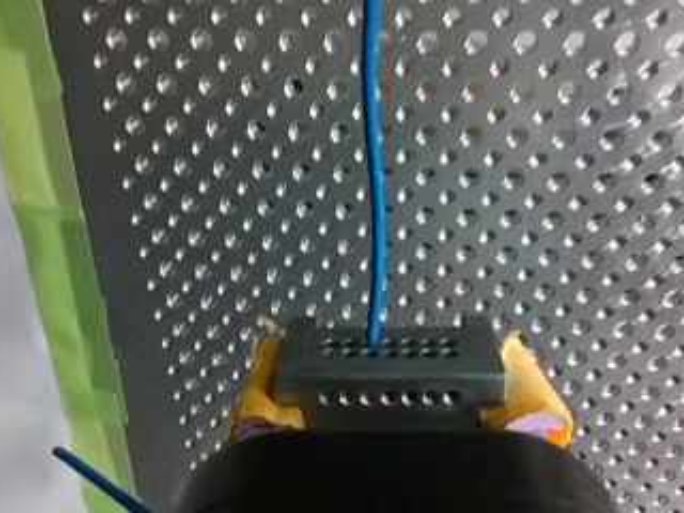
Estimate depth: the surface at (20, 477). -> 18.7 in
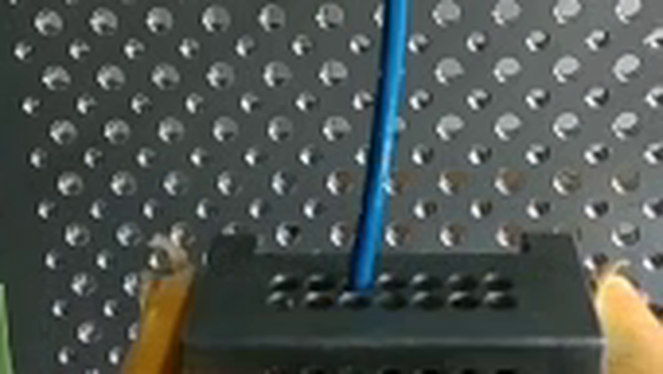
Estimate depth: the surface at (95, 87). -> 16.5 in
